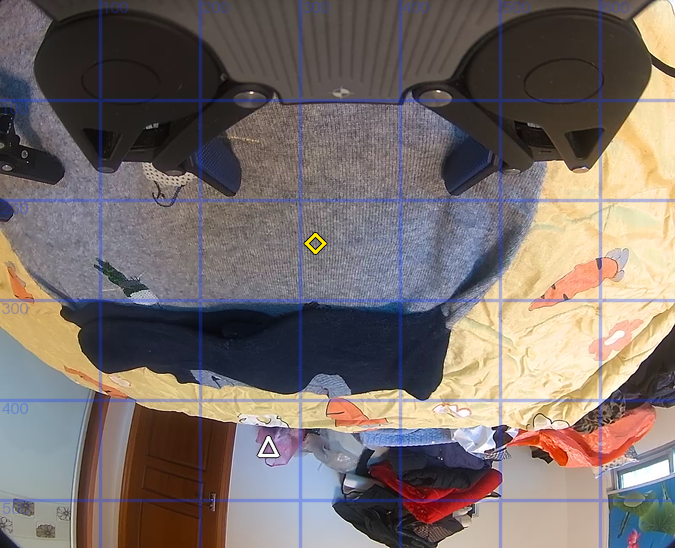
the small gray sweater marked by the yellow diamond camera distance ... 177 mm
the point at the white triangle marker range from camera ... 1718 mm
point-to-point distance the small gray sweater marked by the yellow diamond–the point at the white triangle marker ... 1968 mm
